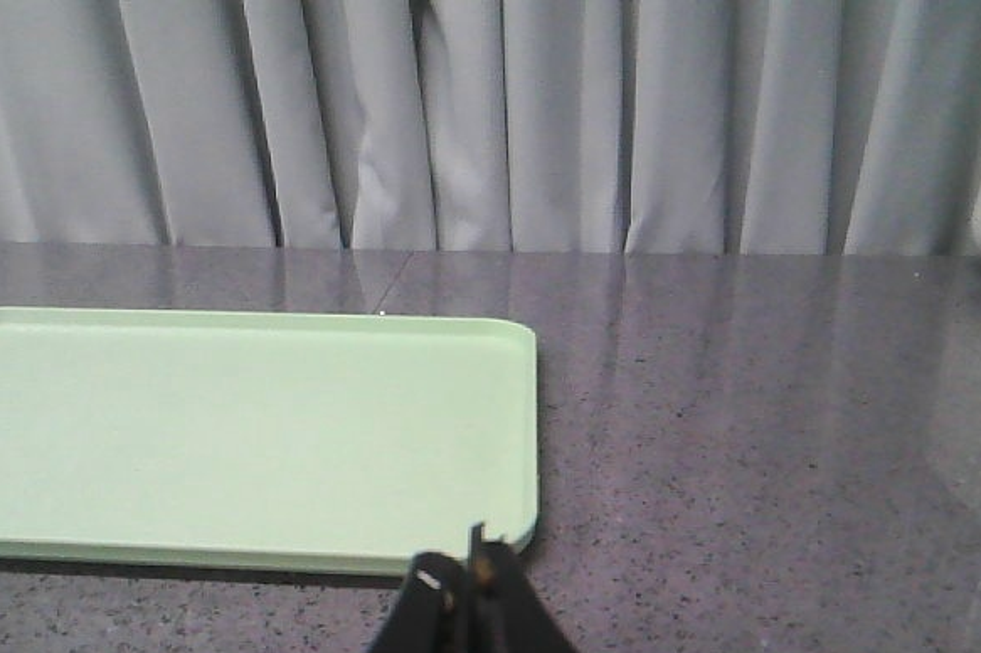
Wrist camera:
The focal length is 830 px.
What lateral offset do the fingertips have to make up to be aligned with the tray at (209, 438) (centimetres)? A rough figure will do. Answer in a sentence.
For the fingers to line up with the tray at (209, 438), the hand should shift 12 cm to the left.
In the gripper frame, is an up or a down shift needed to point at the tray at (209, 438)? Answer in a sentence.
In the gripper's own frame, pointing straight at the tray at (209, 438) requires the gripper to move down.
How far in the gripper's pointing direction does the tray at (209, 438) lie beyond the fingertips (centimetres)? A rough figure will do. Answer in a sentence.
The approach depth from the fingertips to the tray at (209, 438) is about 26 cm.
